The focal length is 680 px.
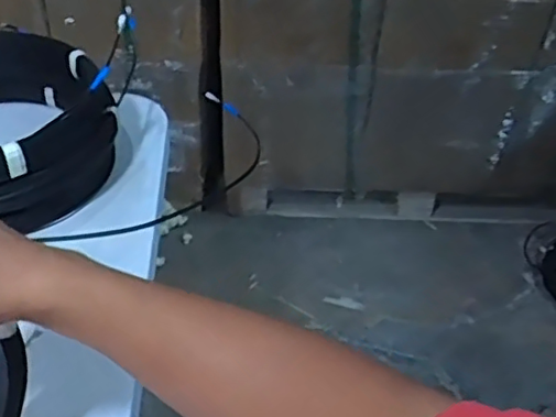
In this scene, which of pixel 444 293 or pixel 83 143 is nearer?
pixel 83 143

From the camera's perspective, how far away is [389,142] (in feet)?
5.36

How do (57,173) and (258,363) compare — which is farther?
(57,173)

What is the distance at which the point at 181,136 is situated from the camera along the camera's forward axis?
63.16 inches

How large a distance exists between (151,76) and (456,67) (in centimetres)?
66.6

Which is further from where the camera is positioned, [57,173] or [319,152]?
[319,152]

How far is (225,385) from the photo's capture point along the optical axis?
1.317 feet

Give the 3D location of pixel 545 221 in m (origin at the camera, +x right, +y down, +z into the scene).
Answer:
(0.672, 0.033, 1.767)

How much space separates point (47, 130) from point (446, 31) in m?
0.98

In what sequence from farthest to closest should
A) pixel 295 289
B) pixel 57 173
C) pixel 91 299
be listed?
pixel 295 289
pixel 57 173
pixel 91 299

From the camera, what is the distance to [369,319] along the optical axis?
1527mm

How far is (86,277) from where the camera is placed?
38.5 cm

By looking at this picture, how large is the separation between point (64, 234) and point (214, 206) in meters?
1.04

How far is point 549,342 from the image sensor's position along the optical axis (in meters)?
1.50

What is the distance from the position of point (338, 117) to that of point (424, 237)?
41.0cm

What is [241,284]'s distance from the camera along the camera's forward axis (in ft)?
5.22

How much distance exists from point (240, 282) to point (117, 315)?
3.953 feet

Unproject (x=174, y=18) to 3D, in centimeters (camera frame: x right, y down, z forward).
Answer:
(-21.9, -40.2, 141.3)

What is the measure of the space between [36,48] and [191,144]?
79.9cm

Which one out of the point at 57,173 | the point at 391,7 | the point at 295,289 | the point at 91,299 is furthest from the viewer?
the point at 295,289

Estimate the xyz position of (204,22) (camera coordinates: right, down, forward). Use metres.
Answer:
(-0.157, -0.392, 1.415)

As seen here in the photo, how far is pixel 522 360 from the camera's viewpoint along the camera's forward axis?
1.48 meters

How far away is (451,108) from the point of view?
5.166 feet
